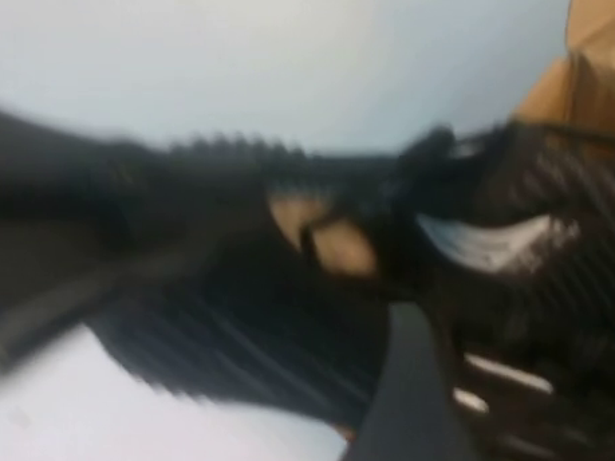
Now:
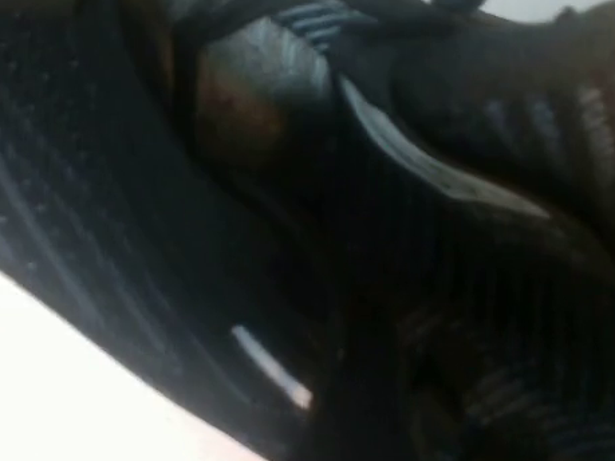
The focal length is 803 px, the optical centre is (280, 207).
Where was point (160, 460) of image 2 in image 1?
out of view
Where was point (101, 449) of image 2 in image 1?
out of view
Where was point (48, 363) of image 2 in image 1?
out of view
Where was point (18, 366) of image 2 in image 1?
out of view
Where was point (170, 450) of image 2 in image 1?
out of view
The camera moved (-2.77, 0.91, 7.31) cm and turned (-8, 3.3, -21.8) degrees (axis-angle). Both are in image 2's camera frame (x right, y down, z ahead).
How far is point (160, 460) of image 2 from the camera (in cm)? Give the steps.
Same point in image 1: out of view, so can't triangulate
Depth by eye: about 39.8 cm
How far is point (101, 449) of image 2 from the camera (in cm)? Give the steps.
Same point in image 1: out of view, so can't triangulate
Depth by eye: about 40.2 cm
